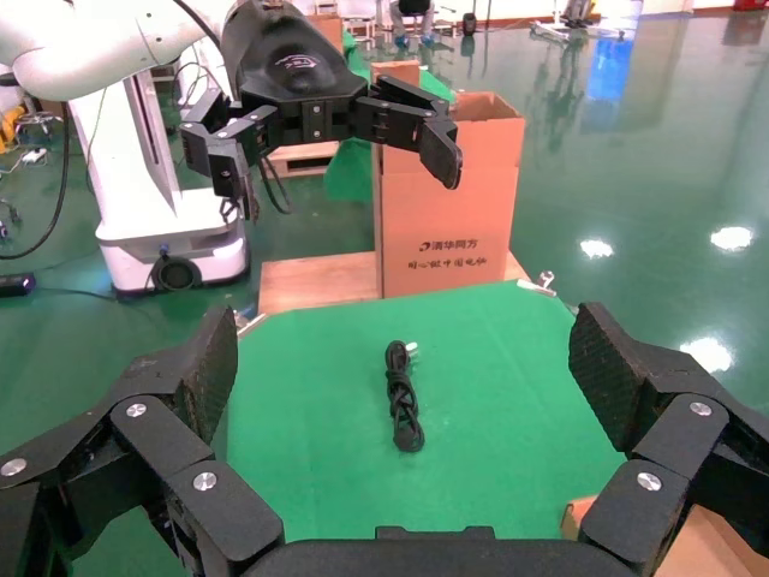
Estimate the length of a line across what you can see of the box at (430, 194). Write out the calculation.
Physical size: about 39.2 cm
Edge pixels: (375, 196), (515, 193)
Size in pixels = sqrt((515 - 375)^2 + (196 - 193)^2) = 140 px
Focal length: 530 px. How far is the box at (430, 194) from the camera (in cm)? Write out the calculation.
Distance from the camera = focal length * physical size / size in pixels = 530 * 39.2 / 140 = 148.4 cm
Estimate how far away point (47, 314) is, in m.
2.13
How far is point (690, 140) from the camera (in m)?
3.19
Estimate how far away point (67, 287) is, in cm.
228.2
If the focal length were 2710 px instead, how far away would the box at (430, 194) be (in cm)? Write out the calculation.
Distance from the camera = focal length * physical size / size in pixels = 2710 * 39.2 / 140 = 758.8 cm
